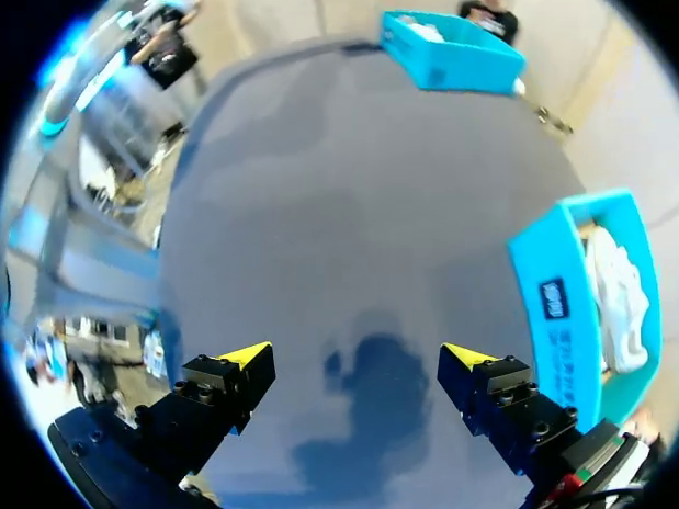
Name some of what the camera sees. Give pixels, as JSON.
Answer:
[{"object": "box", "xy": [563, 312]}]

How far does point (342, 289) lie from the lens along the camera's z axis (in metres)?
0.314

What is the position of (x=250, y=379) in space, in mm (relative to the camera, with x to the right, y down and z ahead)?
(-41, 55, 87)

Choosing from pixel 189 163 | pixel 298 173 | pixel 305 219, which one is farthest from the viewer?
pixel 189 163

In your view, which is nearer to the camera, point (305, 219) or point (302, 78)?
point (305, 219)

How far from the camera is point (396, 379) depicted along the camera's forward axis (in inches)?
10.54

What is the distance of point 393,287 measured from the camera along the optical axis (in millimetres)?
304

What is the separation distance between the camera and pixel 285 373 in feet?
0.956

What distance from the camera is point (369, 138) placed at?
38.6 centimetres

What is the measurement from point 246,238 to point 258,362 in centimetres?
29.8

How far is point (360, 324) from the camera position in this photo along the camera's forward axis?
0.973 feet

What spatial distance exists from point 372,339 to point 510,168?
40.1 cm

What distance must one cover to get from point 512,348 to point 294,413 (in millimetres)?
335

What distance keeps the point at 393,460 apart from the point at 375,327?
21.3cm

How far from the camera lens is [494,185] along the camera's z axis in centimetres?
32.5

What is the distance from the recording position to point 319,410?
269mm

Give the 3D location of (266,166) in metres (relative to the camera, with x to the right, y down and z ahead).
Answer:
(-0.142, -0.168, 0.403)
